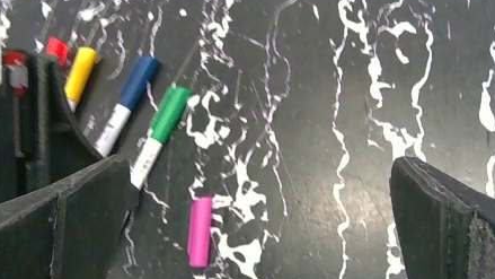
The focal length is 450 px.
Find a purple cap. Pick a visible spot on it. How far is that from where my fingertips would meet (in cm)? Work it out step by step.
Where the fingertips would meet: pixel (259, 165), depth ≈ 14.9 cm
Purple cap: pixel (201, 211), depth ≈ 27.6 cm
Forward = object depth − fingertip depth = 27.6 − 14.9 = 12.7 cm
Right of the fingertips ≈ -4.3 cm
Down from the fingertips ≈ 4.3 cm
Total distance = √(forward² + right² + down²) = √(12.7² + (-4.3)² + 4.3²) = 14.1 cm
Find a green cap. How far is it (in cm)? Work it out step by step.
Pixel: (171, 107)
Edges: (155, 139), (182, 87)
Apparent size = √((182 − 155)² + (139 − 87)²) = 59 px
True size ≈ 4.0 cm
Distance from the camera = focal length × true size ÷ apparent size = 450 × 4.0 ÷ 59 = 30.5 cm
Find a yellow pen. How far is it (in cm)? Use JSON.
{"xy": [84, 62], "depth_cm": 32.7}
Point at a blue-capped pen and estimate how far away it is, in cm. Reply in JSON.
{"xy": [146, 64], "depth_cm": 31.8}
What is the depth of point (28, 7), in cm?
36.9
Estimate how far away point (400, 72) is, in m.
0.292
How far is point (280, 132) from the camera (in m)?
0.294
